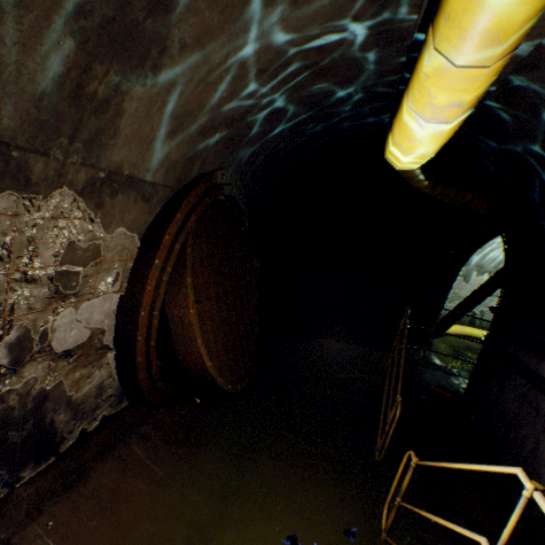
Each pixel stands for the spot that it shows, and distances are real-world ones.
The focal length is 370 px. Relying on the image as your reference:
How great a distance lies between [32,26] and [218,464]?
438cm

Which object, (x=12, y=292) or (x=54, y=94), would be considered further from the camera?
(x=12, y=292)

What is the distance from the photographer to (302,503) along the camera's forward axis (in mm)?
4251

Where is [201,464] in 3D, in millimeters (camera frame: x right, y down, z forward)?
(-874, 2339, 4223)

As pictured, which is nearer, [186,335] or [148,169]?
[148,169]

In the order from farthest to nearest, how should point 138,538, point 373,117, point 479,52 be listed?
point 373,117 → point 138,538 → point 479,52

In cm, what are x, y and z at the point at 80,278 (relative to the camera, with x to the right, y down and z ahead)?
(-149, 6, 279)

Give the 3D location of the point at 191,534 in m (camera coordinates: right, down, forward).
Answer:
(-0.79, 2.53, 3.29)

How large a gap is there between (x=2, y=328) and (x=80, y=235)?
0.81m

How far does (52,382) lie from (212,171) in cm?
265

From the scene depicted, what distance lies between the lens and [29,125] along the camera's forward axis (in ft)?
6.39

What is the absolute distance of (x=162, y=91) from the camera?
2623 millimetres

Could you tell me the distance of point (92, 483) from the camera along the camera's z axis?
3.21 m

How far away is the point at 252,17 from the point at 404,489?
14.3 feet

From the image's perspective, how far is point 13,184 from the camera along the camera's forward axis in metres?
2.01

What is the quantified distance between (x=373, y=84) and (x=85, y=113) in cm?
311

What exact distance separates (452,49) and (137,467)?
14.1ft

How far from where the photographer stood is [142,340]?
3.46 m

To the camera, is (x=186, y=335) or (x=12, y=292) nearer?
(x=12, y=292)

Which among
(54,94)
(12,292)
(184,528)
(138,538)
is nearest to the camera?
(54,94)

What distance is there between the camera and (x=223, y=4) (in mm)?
2315

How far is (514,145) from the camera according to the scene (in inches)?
176

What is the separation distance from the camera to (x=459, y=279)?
14.2 m
